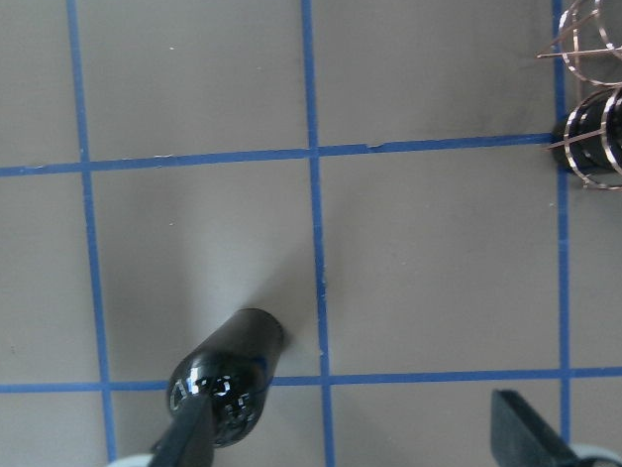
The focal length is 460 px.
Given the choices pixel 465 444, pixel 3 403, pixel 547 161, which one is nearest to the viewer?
pixel 547 161

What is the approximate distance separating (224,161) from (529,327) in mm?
357

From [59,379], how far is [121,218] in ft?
0.64

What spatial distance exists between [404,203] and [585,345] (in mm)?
236

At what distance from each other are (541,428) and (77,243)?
1.603 feet

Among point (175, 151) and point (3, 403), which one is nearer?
point (175, 151)

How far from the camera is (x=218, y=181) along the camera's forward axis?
1.565 ft

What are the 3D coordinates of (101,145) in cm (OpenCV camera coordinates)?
(-22.0, -9.3, 48.3)

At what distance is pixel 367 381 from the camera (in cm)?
48.3

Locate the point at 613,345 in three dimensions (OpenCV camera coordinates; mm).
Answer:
(309, 114, 461)

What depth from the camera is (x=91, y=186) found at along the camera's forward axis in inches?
19.19

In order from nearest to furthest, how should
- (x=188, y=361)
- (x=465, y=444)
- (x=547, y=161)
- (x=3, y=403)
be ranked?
(x=188, y=361)
(x=547, y=161)
(x=465, y=444)
(x=3, y=403)

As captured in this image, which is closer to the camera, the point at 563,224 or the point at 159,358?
the point at 563,224

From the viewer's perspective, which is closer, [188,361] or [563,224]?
[188,361]

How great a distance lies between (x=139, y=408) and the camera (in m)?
0.51

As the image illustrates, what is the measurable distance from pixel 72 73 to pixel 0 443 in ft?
1.38

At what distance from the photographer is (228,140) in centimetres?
47.2

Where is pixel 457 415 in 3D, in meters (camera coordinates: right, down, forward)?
(0.153, 0.191, 0.479)

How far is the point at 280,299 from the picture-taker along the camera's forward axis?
0.48m

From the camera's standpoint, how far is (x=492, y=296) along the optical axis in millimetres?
466

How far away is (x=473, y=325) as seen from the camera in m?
0.47

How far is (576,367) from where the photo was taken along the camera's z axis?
46.6 cm

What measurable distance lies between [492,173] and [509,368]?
7.95 inches
